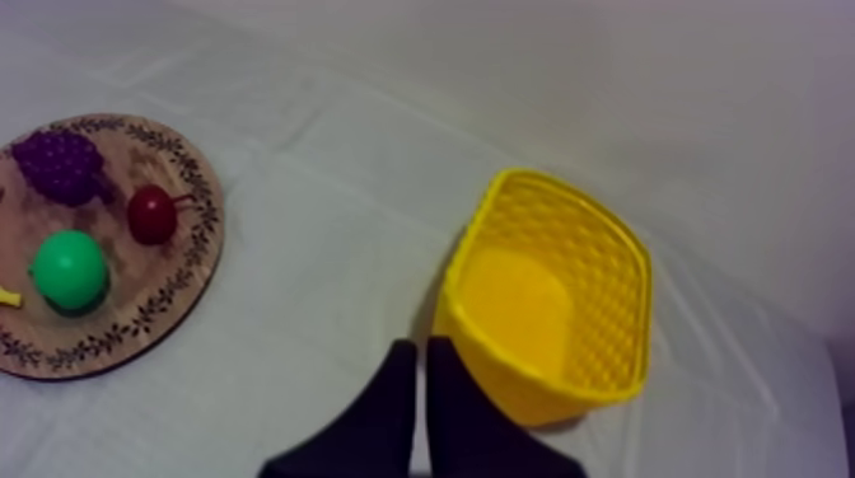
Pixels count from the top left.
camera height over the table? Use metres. about 0.372 metres
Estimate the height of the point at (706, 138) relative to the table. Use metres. about 0.155 metres
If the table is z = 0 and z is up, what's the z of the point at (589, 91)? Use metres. about 0.124 metres
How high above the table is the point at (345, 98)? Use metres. about 0.000 metres
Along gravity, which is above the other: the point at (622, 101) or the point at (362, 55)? the point at (622, 101)
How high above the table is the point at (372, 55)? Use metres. about 0.035 metres
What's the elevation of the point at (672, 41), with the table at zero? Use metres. about 0.236 metres
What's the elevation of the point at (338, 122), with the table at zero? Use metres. about 0.000 metres
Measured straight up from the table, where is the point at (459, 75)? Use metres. about 0.061 metres
